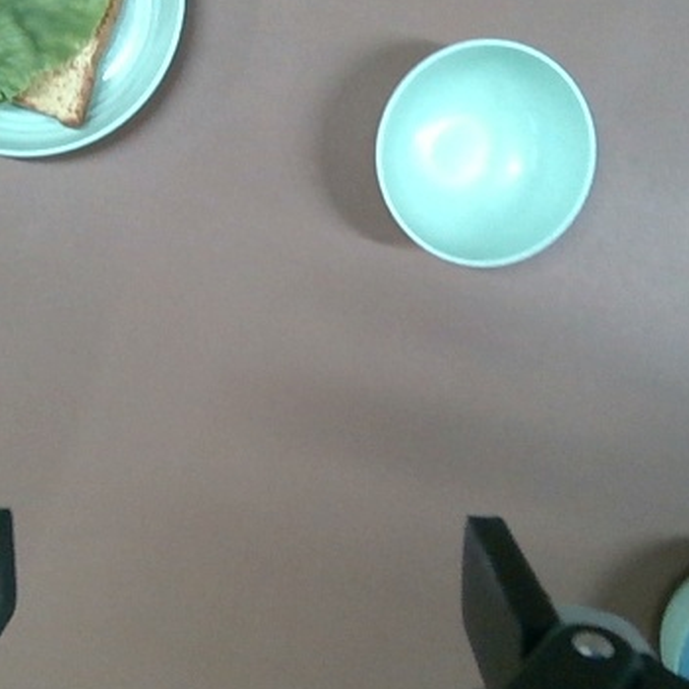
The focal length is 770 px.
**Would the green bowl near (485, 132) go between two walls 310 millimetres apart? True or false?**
true

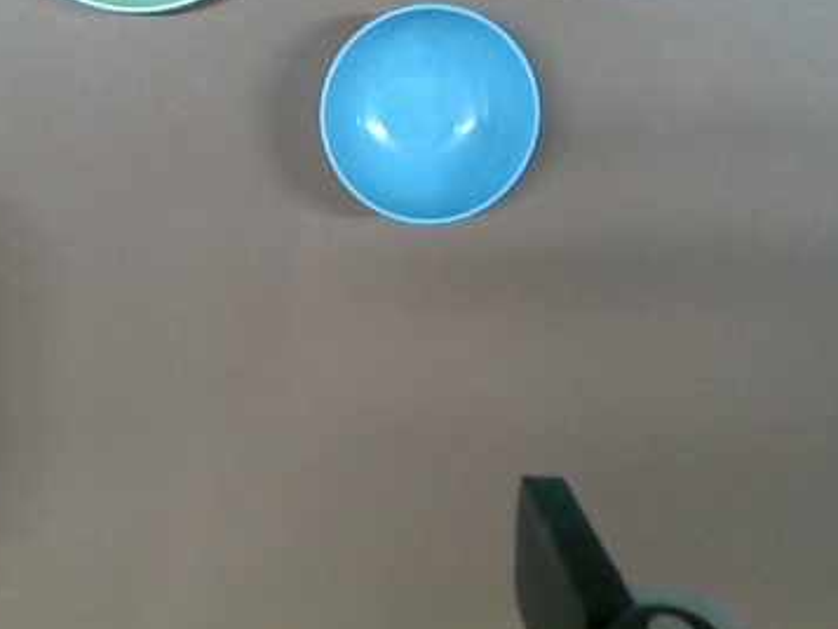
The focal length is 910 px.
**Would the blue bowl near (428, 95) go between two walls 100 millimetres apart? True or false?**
false

